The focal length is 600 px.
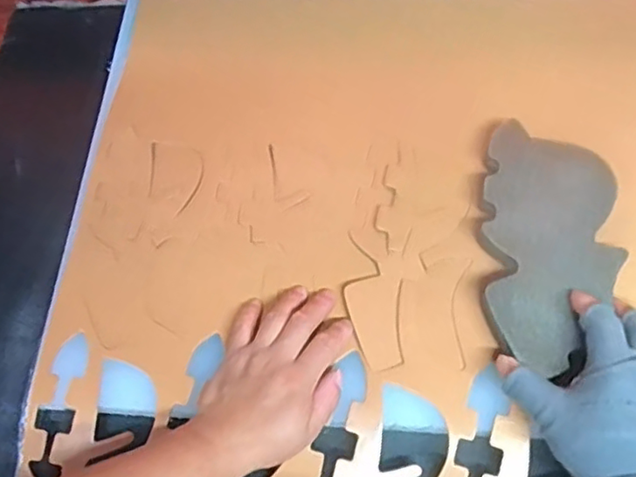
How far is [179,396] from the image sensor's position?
0.459 meters

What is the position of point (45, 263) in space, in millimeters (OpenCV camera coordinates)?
(-242, 22, 525)

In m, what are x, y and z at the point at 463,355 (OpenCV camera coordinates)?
(0.108, 0.087, 0.458)

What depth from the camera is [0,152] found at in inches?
23.56

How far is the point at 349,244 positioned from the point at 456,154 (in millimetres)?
128

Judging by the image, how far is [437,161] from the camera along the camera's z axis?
0.532 metres

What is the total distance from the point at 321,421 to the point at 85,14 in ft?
1.731

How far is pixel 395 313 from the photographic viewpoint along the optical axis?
47.3 centimetres

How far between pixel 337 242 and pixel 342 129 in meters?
0.121

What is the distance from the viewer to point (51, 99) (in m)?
0.608

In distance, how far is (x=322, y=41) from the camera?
2.103ft

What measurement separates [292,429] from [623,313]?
0.243 meters

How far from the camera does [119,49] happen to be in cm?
61.8

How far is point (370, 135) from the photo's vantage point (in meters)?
0.556

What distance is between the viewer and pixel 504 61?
0.611 metres

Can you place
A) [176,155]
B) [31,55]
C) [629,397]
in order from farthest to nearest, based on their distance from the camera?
[31,55], [176,155], [629,397]

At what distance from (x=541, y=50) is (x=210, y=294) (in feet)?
1.315

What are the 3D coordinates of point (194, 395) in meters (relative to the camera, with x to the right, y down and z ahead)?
(-0.095, 0.120, 0.459)

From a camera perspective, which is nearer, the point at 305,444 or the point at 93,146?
the point at 305,444

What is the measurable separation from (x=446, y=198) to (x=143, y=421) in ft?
0.995

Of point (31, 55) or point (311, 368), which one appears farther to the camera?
point (31, 55)

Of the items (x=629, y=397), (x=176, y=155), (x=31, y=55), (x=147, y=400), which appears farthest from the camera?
(x=31, y=55)

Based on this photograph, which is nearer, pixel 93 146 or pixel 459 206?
pixel 459 206
